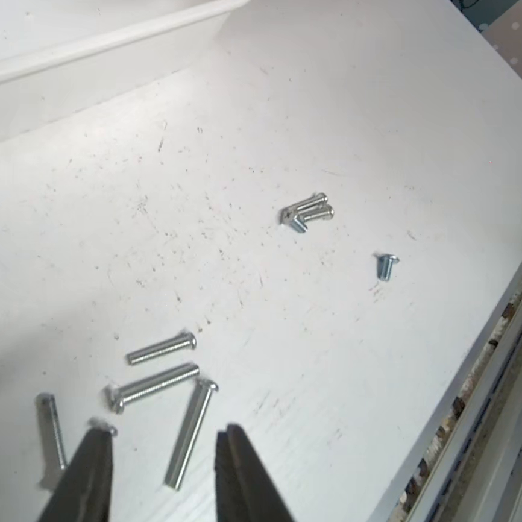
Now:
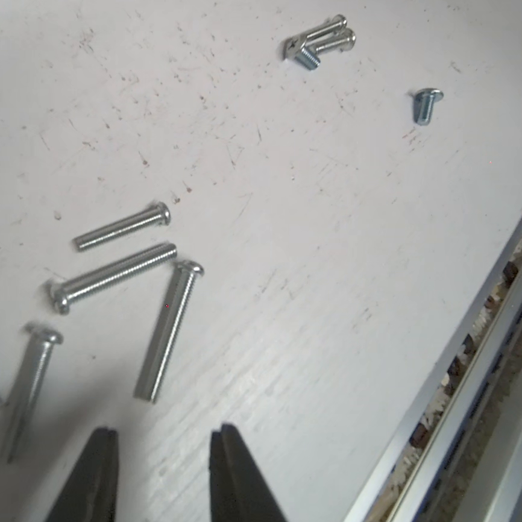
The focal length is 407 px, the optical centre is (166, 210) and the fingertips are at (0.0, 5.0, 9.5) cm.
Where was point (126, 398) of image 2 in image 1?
[157, 484]
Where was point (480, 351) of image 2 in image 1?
[432, 474]
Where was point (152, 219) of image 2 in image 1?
[183, 344]
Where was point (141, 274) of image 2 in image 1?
[173, 387]
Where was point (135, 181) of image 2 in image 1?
[171, 313]
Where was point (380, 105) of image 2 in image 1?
[351, 263]
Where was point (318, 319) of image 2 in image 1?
[301, 434]
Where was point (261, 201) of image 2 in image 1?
[261, 335]
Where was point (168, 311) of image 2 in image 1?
[191, 417]
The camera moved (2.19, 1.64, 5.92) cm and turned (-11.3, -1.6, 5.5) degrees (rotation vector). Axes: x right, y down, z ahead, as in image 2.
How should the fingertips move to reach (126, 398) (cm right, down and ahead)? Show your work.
Same point in image 1: (157, 484)
Lens distortion: small
Corrected for the turn = (157, 484) rotated by (11.3, 1.6, -5.5) degrees = (189, 379)
Parallax in x = 189 - 126 = 63 px
Pixels from centre = 189 - 166 = 23 px
Depth = (focal length * move right - pixels from centre * move ahead) / parallax = (407 * 2.19 - 23 * 5.92) / 63 = (891.33 - 136.16) / 63 = 755.17 / 63 = 12.0 cm
Right of the camera ≈ -1.2 cm
Down from the camera ≈ 5.2 cm
From the fingertips = (right, down, depth) - fingertips = (-1.2, 5.2, 12.0) - (0.0, 5.0, 9.5) = (-1.2, 0.2, 2.5) cm
If I closed now, would that point be between the fingertips? no
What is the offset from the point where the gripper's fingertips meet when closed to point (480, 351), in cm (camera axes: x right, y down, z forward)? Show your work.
Same point in image 1: (432, 474)
Lens distortion: small
Corrected for the turn = (432, 474) rotated by (11.3, 1.6, -5.5) degrees = (441, 351)
Parallax in x = 441 - 480 = -39 px
Pixels from centre = 441 - 166 = 275 px
Depth = (focal length * move right - pixels from centre * move ahead) / parallax = (407 * 2.19 - 275 * 5.92) / (-39) = (891.33 - 1628) / (-39) = -736.67 / (-39) = 18.9 cm
Right of the camera ≈ 14.7 cm
Down from the camera ≈ 6.1 cm
From the fingertips = (right, down, depth) - fingertips = (14.7, 6.1, 18.9) - (0.0, 5.0, 9.5) = (14.7, 1.1, 9.4) cm
If I closed now, would that point be between the fingertips? no
